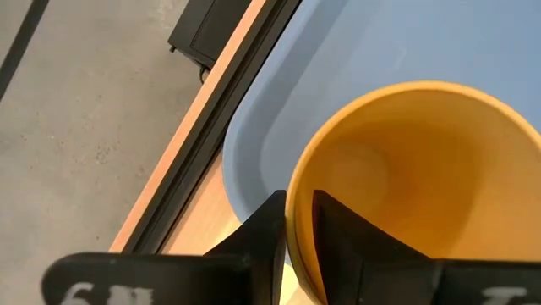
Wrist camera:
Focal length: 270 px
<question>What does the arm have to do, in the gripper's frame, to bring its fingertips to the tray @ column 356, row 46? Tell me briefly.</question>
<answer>I'd say 46 mm right, 62 mm up and 103 mm forward.</answer>
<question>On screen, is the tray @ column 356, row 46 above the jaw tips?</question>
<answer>Yes.</answer>
